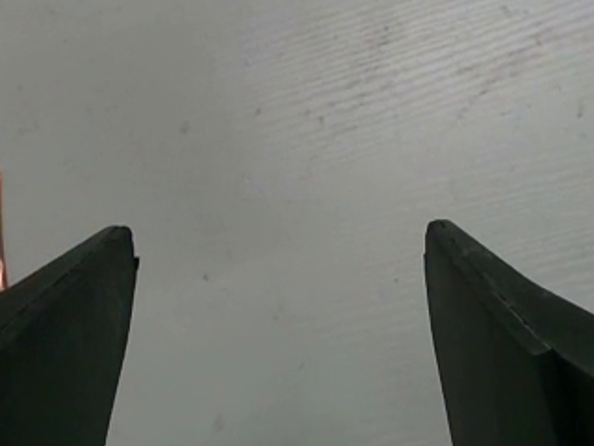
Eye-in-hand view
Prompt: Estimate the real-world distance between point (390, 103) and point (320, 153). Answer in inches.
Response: approximately 1.4 inches

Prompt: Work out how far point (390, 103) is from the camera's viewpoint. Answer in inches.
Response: approximately 12.0 inches

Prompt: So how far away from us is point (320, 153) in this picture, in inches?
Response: approximately 12.2 inches

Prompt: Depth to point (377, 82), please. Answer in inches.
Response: approximately 12.1 inches

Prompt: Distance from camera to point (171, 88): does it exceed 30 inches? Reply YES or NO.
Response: NO

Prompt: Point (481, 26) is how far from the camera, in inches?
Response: approximately 11.9 inches

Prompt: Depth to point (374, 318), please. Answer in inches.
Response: approximately 12.0 inches

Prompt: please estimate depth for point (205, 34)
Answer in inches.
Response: approximately 12.4 inches

